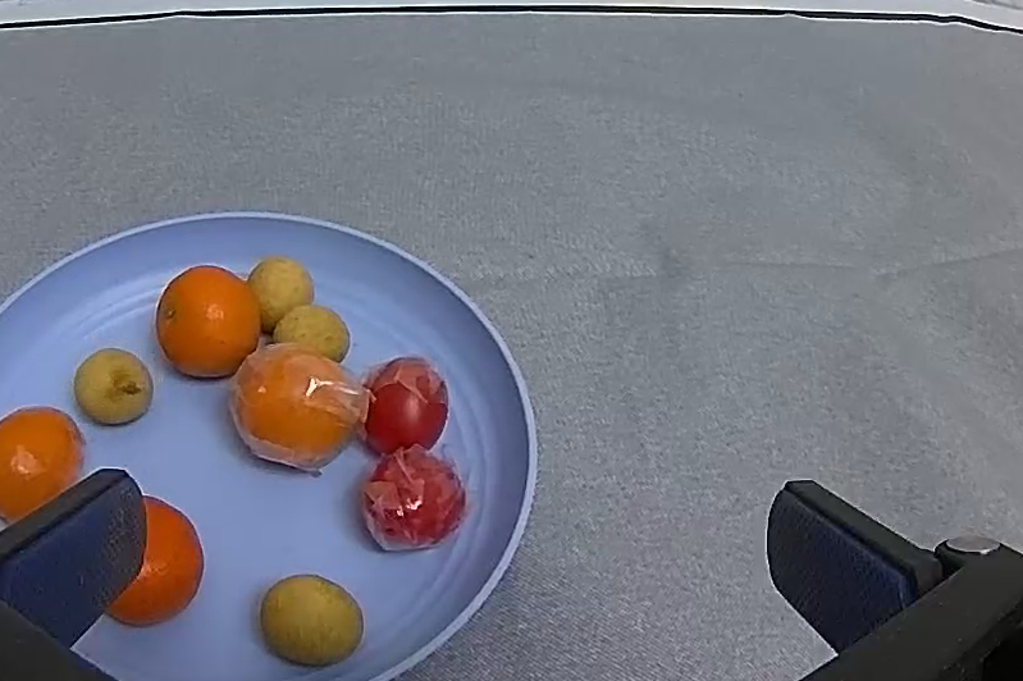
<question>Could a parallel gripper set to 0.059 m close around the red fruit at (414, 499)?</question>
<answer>yes</answer>
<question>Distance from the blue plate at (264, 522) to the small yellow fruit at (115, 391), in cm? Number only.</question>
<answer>6.8</answer>
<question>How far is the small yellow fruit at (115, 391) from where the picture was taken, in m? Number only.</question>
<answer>0.307</answer>
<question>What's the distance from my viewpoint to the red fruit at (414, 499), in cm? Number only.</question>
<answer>28.0</answer>
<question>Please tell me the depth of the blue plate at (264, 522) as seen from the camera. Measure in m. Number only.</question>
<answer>0.296</answer>
